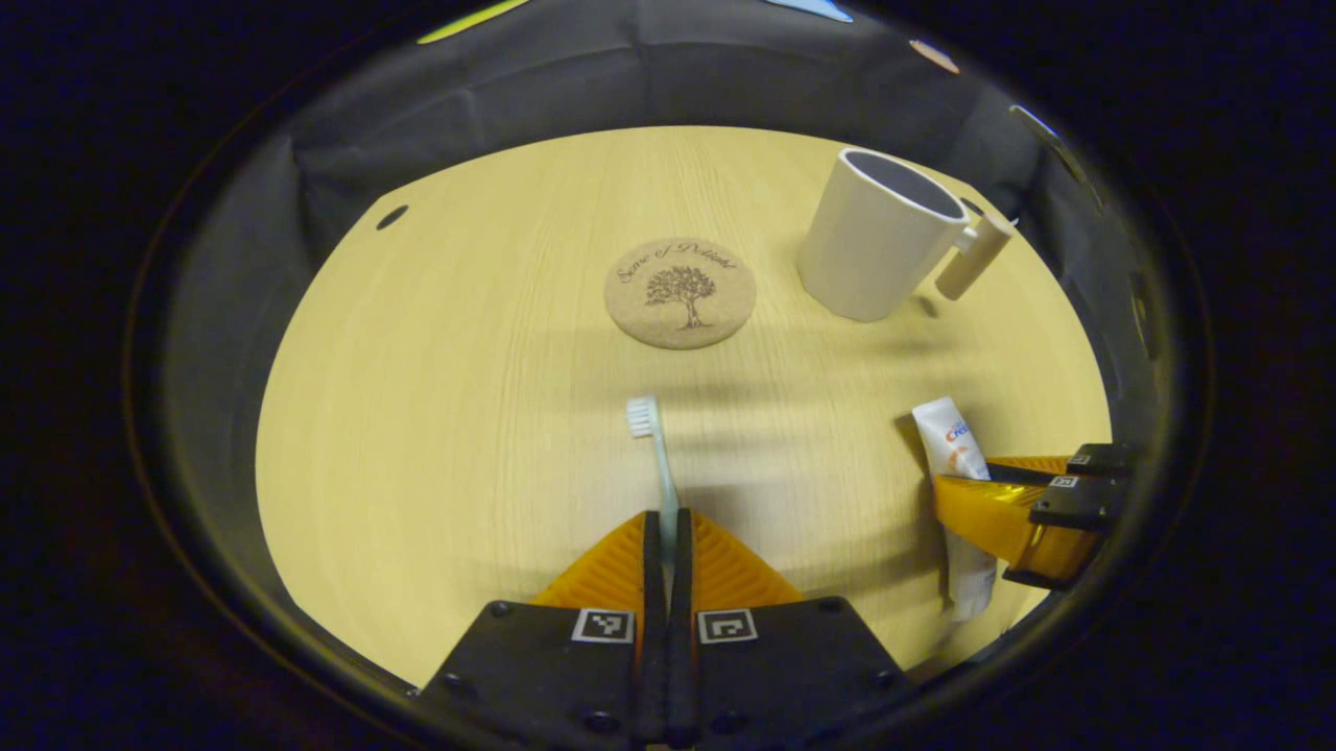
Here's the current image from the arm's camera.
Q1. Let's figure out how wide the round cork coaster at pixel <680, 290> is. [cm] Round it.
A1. I'd put it at 9 cm.

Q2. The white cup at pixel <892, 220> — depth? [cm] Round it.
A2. It's roughly 11 cm from the lens.

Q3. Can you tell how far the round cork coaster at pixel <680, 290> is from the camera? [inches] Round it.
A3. Depth: 8 in.

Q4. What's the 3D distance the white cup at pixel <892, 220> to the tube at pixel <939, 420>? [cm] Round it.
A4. About 12 cm, straight-line.

